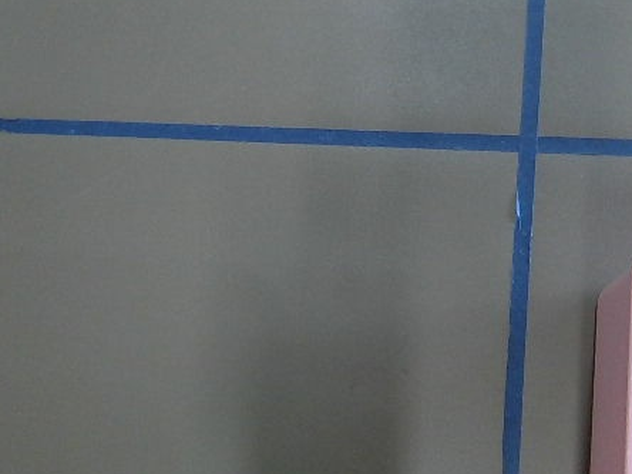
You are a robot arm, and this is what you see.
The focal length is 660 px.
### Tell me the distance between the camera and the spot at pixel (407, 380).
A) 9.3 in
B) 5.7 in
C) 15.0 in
C

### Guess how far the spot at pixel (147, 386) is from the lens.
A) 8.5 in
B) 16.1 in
B

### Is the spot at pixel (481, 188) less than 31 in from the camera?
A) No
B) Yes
B

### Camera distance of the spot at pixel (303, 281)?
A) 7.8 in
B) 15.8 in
B

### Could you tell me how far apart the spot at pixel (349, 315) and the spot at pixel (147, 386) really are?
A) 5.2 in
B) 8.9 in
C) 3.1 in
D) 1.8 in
A

